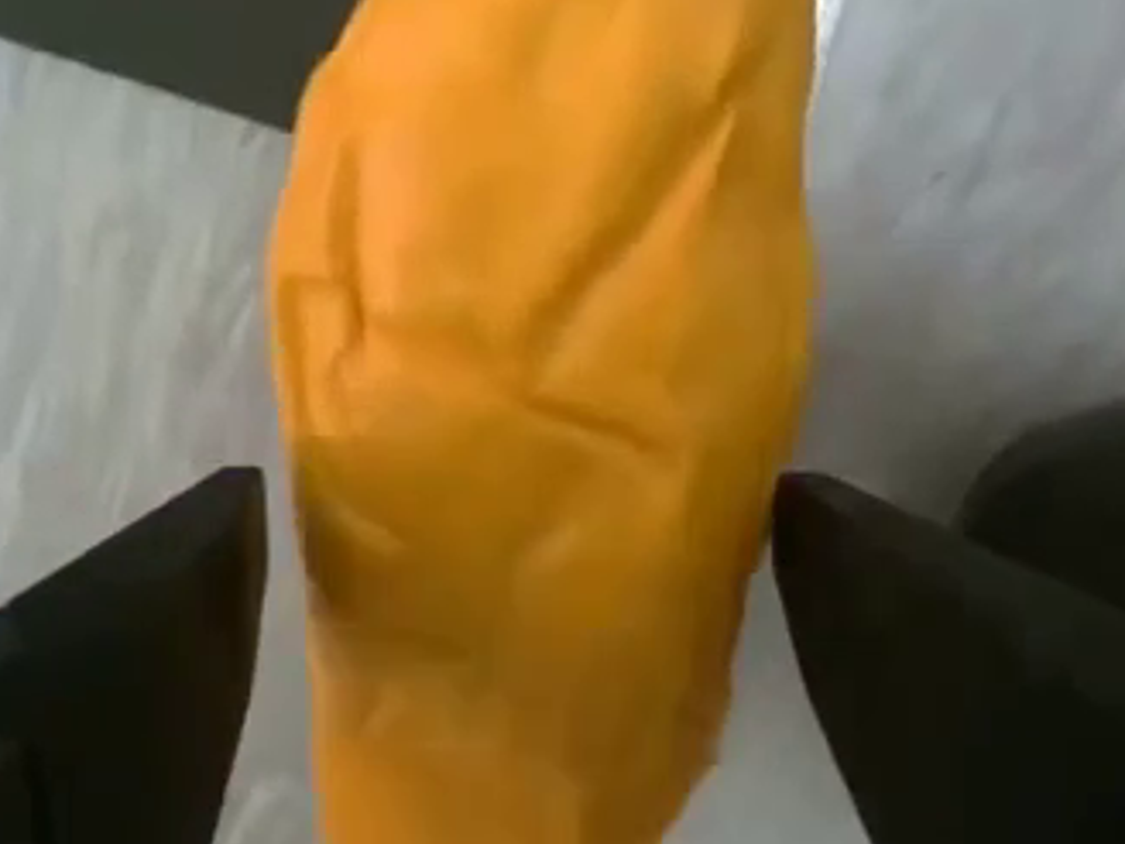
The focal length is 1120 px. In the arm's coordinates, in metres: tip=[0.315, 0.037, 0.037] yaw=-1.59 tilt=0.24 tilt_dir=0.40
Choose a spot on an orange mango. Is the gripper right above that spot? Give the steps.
Orange mango: pixel (557, 348)
Going straight down, the gripper lands at: (527, 516)
Offset right in the image ~ 0.003 m
Offset up in the image ~ 0.020 m
Image right, in the arm's axes = (cos(yaw), sin(yaw)) = (cos(-1.59), sin(-1.59)) = (-0.019, -1.000)
Image up, in the arm's axes = (-sin(yaw), cos(yaw)) = (1.000, -0.019)
Move = offset right * image right + offset up * image up = 0.003 * (-0.019, -1.000) + 0.020 * (1.000, -0.019) = (0.020, -0.003) m
Goal = tip + move = (0.315, 0.037) + (0.020, -0.003) = (0.335, 0.034) m
Length of the move = sqrt(0.020**2 + (-0.003)**2) = 0.02022 m
Lined up (within 0.02 m)? 0.02022 >= 0.02, so no
